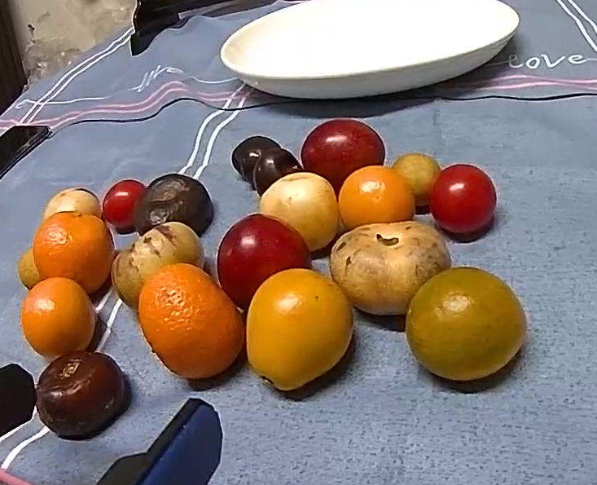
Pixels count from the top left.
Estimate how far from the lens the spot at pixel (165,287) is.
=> Around 17.9 cm.
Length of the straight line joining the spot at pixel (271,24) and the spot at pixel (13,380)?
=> Around 42.8 cm.
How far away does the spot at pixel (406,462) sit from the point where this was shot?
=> Around 14.1 cm.
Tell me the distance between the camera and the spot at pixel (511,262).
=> Around 19.9 cm.
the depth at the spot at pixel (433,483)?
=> Around 13.2 cm.
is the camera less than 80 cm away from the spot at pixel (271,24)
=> Yes.
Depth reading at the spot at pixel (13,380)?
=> Around 13.8 cm.
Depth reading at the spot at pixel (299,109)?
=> Around 36.3 cm.
